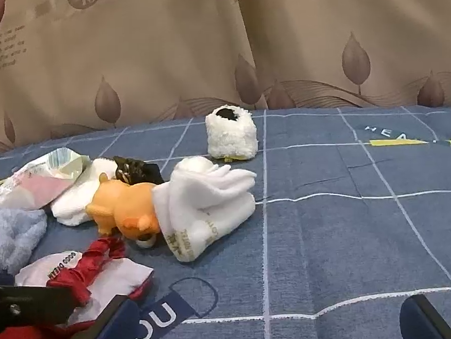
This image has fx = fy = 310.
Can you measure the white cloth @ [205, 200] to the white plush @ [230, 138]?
5.9 inches
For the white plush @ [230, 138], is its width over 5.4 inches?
no
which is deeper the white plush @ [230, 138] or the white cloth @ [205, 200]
the white plush
